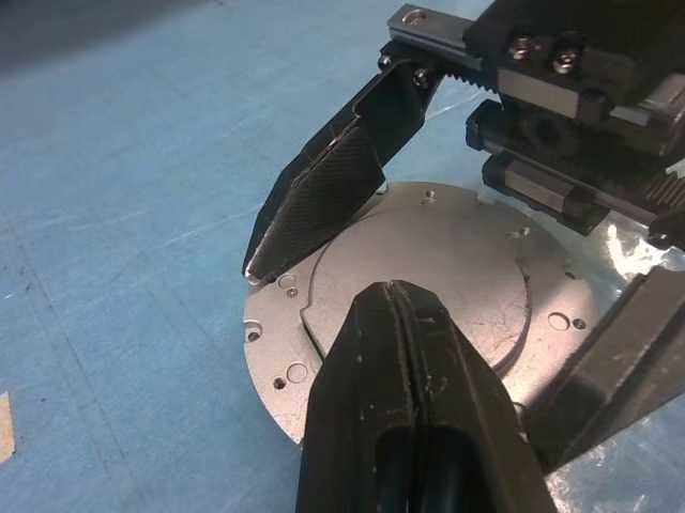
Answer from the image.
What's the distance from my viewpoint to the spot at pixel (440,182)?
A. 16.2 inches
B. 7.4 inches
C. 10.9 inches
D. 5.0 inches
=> B
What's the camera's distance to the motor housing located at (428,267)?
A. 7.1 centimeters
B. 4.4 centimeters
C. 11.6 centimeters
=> C
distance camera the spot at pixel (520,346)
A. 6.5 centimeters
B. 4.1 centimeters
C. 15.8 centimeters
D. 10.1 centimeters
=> D
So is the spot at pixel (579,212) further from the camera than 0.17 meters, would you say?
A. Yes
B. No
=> B
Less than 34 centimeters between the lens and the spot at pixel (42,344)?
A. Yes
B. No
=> A
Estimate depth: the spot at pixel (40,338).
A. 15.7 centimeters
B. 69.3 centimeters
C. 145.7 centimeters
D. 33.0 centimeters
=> A
